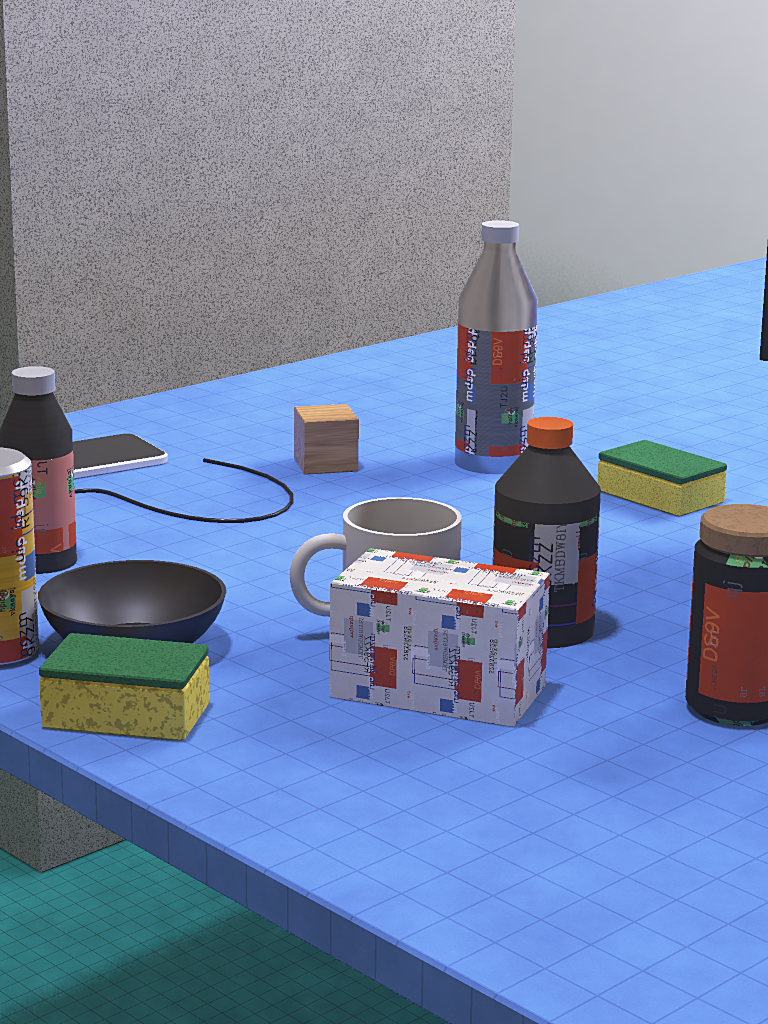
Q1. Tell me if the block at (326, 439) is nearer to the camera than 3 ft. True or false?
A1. false

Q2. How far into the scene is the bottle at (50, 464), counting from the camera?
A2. 5.0 ft

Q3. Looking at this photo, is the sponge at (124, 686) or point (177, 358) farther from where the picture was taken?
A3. point (177, 358)

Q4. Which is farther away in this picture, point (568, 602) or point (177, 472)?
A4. point (177, 472)

